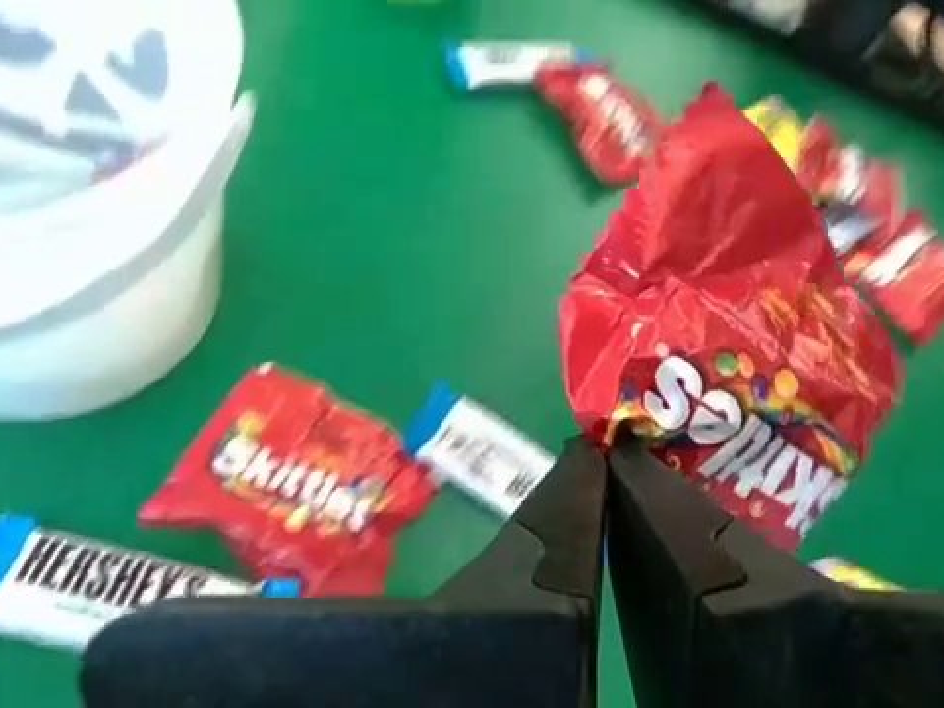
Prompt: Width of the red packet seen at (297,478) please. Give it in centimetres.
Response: 7.9

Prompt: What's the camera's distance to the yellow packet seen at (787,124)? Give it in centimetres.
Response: 42.3

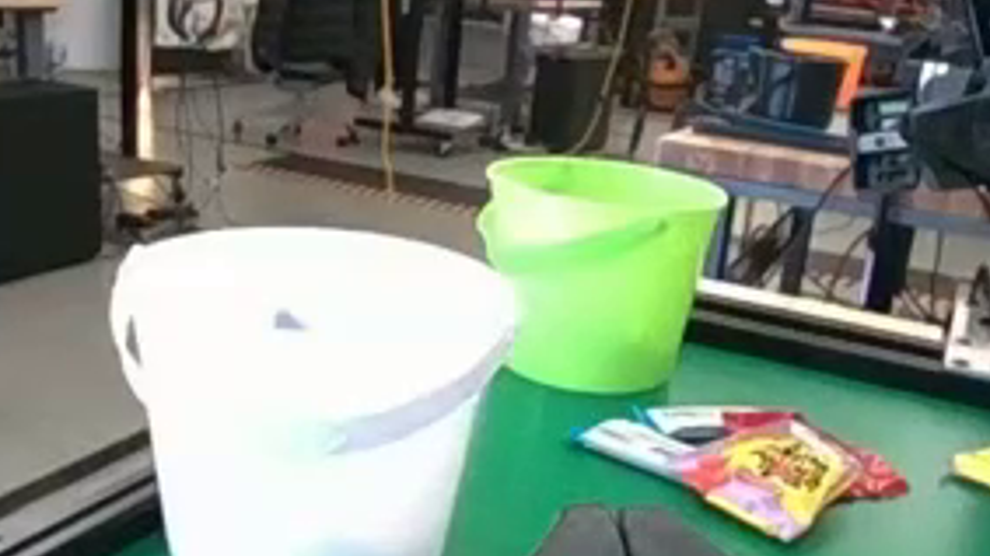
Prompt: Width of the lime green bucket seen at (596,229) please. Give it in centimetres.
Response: 12.6

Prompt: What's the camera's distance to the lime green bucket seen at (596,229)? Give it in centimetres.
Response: 63.4

